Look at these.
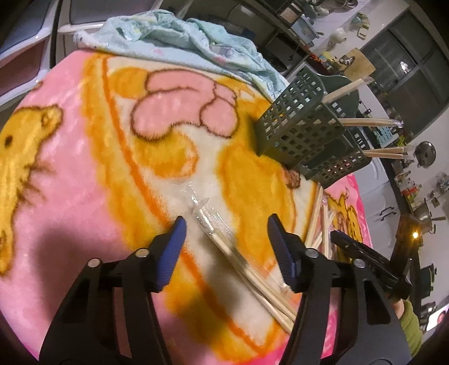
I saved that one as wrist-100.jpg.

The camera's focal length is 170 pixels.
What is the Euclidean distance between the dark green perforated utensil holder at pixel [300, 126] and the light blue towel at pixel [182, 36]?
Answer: 258 millimetres or so.
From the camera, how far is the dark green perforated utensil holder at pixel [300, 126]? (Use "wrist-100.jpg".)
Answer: It's 179 millimetres away.
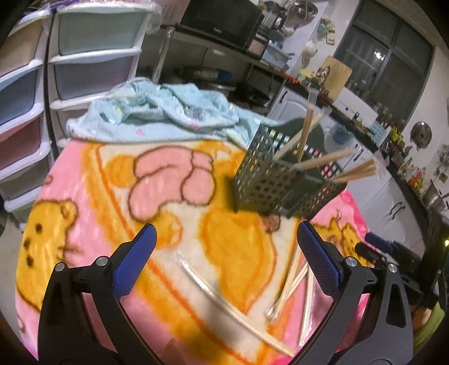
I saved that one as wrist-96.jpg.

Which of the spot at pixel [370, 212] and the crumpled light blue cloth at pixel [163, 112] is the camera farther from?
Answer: Probably the spot at pixel [370, 212].
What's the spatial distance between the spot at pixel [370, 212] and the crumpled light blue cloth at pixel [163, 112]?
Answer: Just about 1663 millimetres.
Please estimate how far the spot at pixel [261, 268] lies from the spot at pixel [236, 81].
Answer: Estimated: 1535 millimetres.
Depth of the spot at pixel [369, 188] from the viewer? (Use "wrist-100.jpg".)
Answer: Depth: 1100 millimetres.
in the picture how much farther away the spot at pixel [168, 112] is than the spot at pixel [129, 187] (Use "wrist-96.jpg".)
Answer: Roughly 121 millimetres farther from the camera.
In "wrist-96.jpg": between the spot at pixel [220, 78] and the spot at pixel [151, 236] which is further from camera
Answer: It would be the spot at pixel [220, 78].
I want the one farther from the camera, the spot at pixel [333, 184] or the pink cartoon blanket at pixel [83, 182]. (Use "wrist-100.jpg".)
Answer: The spot at pixel [333, 184], I'd say.
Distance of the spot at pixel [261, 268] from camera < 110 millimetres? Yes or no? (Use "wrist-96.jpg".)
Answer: No
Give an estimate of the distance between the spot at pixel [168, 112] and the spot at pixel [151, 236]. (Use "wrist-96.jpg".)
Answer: That's roughly 307 millimetres.
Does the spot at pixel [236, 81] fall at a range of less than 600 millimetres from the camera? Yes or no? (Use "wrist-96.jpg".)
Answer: No
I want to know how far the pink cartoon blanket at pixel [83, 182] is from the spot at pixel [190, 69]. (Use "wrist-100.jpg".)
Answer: Looks like 236 millimetres.
